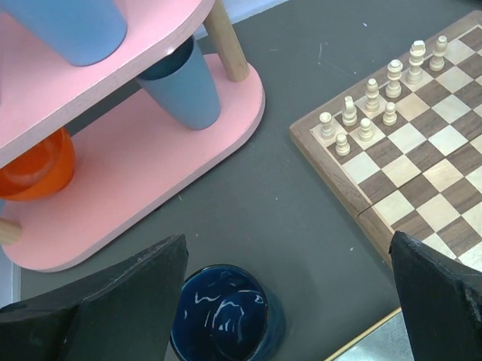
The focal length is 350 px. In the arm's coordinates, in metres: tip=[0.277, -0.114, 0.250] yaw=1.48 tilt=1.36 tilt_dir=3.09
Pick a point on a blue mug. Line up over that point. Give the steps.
Blue mug: pixel (229, 322)
Spot straight below the gripper: (336, 323)
Offset right in the picture ≈ -0.108 m
Offset up in the picture ≈ 0.002 m
Picture right, in the arm's axes = (cos(yaw), sin(yaw)) = (cos(1.48), sin(1.48)) = (0.091, 0.996)
Picture up, in the arm's axes = (-sin(yaw), cos(yaw)) = (-0.996, 0.091)
Move = offset right × picture right + offset up × picture up = -0.108 × (0.091, 0.996) + 0.002 × (-0.996, 0.091) = (-0.012, -0.107) m
Target = tip + move = (0.277, -0.114) + (-0.012, -0.107) = (0.265, -0.221) m
Length of the move = √((-0.012)² + (-0.107)²) = 0.108 m
Lined up before the move (within 0.02 m)? 0.108 ≥ 0.02, so no
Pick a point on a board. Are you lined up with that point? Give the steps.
Board: pixel (454, 176)
Spot straight below the gripper: (336, 323)
Offset right in the picture ≈ 0.131 m
Offset up in the picture ≈ 0.134 m
Picture right, in the arm's axes = (cos(yaw), sin(yaw)) = (cos(1.48), sin(1.48)) = (0.091, 0.996)
Picture up, in the arm's axes = (-sin(yaw), cos(yaw)) = (-0.996, 0.091)
Move = offset right × picture right + offset up × picture up = 0.131 × (0.091, 0.996) + 0.134 × (-0.996, 0.091) = (-0.122, 0.143) m
Target = tip + move = (0.277, -0.114) + (-0.122, 0.143) = (0.155, 0.029) m
Length of the move = √((-0.122)² + 0.143²) = 0.188 m
Lined up (within 0.02 m)? 0.188 ≥ 0.02, so no
